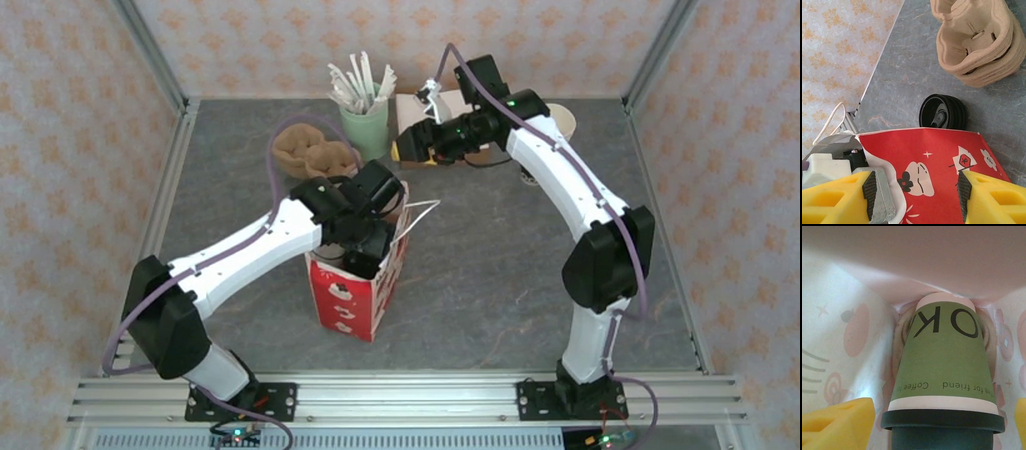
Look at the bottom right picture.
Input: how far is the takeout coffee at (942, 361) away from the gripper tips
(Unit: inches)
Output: It measures 1.0 inches.
